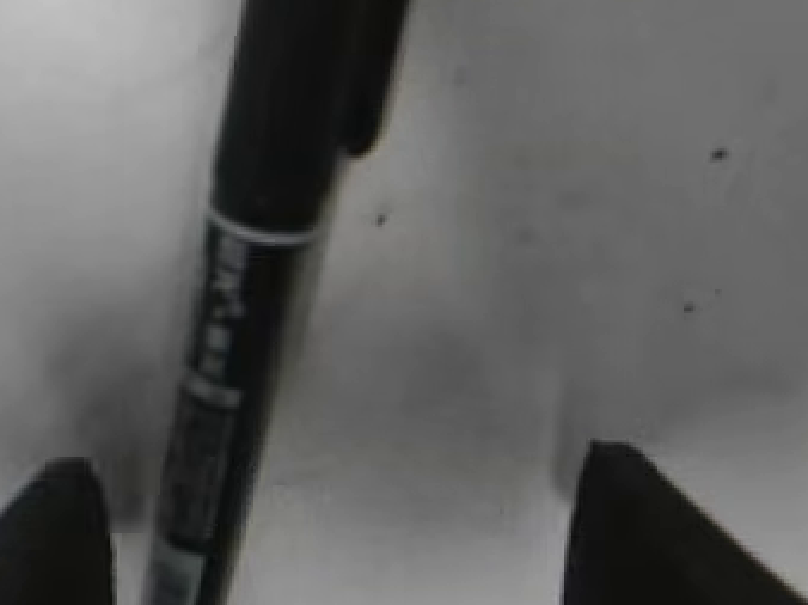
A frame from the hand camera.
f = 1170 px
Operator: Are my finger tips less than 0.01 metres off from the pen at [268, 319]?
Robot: no
